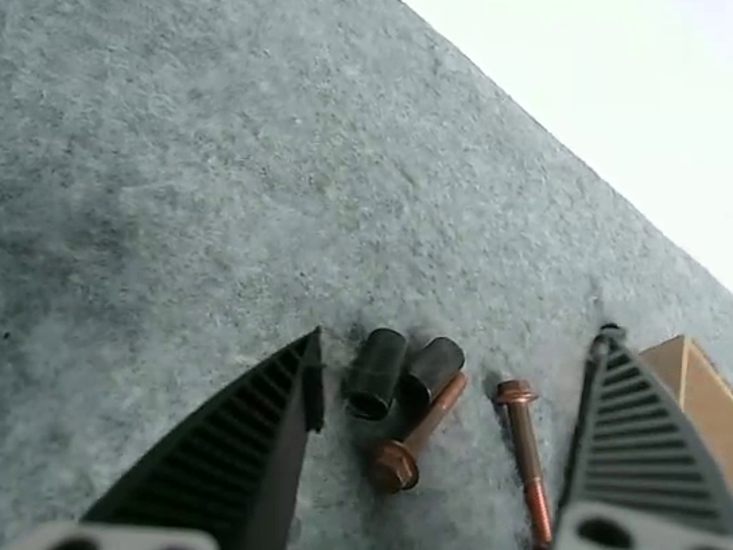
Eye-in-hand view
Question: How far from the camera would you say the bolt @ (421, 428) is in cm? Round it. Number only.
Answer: 24

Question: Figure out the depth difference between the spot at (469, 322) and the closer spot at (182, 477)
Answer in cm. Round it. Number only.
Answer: 21

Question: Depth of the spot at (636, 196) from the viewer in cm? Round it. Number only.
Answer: 53

